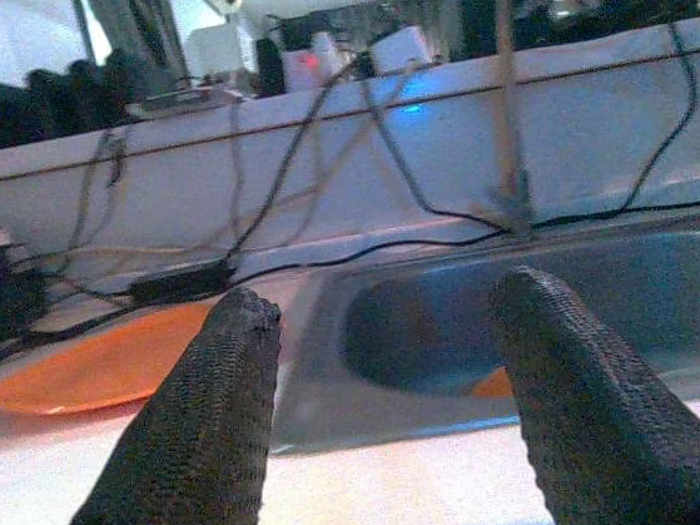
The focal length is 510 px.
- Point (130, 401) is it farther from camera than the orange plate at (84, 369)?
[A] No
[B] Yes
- [A]
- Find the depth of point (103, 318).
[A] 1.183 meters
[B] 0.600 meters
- [B]
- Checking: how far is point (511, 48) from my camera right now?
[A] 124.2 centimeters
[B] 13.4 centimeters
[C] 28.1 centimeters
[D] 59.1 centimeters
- [D]
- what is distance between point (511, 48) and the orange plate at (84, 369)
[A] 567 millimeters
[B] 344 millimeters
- [A]
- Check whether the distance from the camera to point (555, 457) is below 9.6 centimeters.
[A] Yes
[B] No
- [A]
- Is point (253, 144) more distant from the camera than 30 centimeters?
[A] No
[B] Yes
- [B]
